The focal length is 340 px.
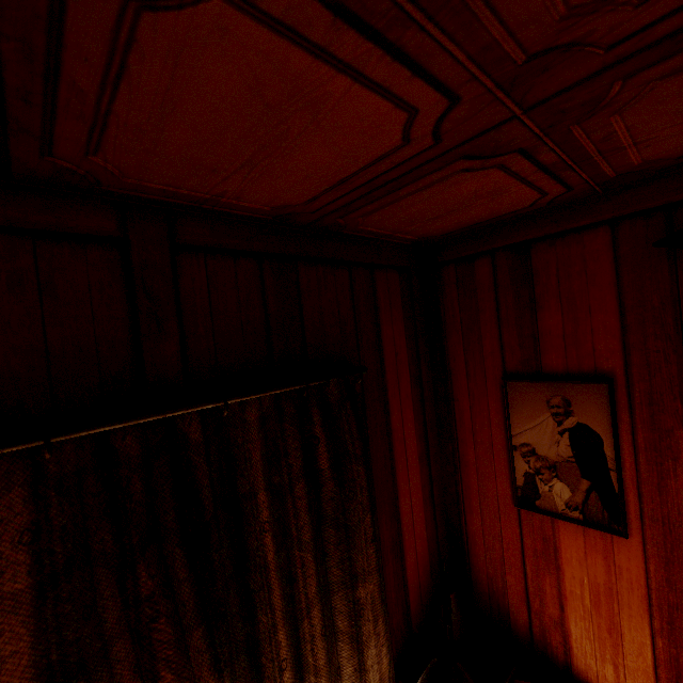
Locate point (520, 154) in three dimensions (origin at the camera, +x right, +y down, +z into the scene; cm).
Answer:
(49, -51, 94)

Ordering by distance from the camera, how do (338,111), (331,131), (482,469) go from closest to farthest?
(338,111)
(331,131)
(482,469)

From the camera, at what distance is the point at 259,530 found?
106cm

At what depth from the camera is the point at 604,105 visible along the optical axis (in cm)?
75

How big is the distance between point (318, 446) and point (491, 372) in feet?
3.19

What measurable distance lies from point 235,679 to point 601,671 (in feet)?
5.09

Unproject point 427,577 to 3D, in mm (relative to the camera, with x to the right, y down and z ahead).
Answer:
(454, 1249, 1805)

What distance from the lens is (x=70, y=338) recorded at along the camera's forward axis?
869 mm

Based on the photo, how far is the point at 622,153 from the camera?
100 cm

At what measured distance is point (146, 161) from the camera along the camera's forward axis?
2.56ft

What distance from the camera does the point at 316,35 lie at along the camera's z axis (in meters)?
0.50

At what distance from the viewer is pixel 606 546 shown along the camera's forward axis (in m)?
1.41

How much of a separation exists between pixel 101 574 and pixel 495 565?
177cm

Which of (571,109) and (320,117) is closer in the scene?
(320,117)

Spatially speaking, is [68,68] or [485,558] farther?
[485,558]

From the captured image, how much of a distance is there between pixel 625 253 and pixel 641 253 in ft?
0.15

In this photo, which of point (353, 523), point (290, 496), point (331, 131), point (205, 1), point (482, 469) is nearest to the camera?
point (205, 1)

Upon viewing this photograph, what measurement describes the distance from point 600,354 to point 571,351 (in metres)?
0.10

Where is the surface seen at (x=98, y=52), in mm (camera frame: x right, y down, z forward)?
(-351, -418, 494)

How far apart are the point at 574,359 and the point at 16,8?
1.78 m

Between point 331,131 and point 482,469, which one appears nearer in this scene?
point 331,131

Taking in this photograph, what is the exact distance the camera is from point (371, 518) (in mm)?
1320

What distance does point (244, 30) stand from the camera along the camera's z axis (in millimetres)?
483
